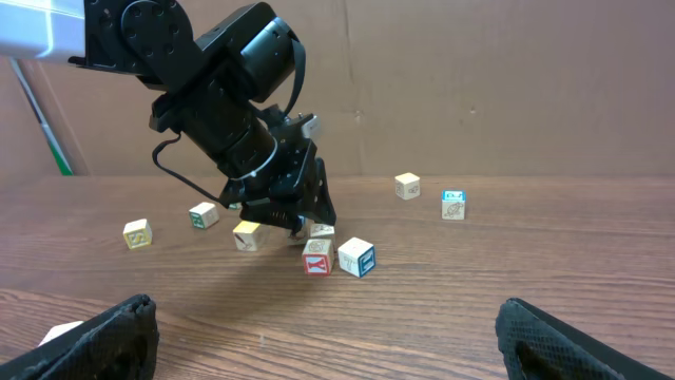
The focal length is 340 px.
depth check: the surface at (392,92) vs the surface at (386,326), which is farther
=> the surface at (392,92)
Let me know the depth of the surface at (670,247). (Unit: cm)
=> 37.0 centimetres
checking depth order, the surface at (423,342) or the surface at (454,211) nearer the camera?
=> the surface at (423,342)
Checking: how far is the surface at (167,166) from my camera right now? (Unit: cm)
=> 82.1 centimetres
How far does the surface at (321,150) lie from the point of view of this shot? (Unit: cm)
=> 65.9 centimetres
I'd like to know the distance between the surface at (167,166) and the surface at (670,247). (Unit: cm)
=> 90.0 centimetres
